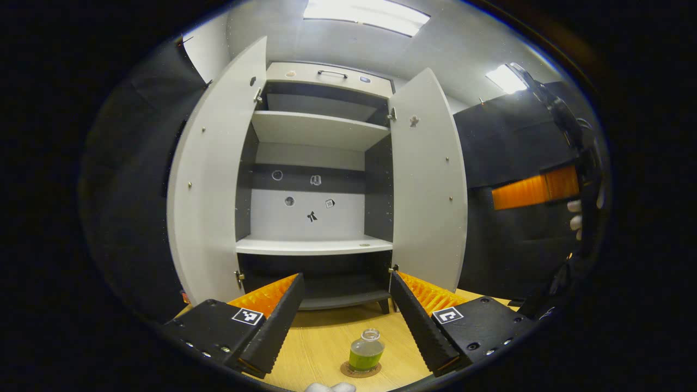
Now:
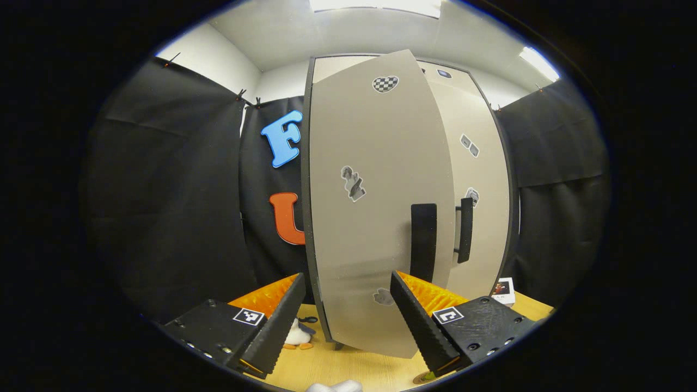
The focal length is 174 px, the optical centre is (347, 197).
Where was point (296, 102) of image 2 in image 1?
hidden
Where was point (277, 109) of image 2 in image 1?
hidden
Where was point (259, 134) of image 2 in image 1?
hidden
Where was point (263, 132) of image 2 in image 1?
hidden
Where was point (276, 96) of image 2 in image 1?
hidden
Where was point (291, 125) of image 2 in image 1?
hidden
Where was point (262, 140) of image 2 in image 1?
hidden
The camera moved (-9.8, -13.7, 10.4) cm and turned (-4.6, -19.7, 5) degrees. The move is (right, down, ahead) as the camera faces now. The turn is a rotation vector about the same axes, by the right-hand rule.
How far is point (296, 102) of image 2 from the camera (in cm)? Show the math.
Match in image 1: hidden, so can't triangulate
Depth ≈ 89.3 cm
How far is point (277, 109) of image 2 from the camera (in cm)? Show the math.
Match in image 1: hidden, so can't triangulate
Depth ≈ 88.5 cm
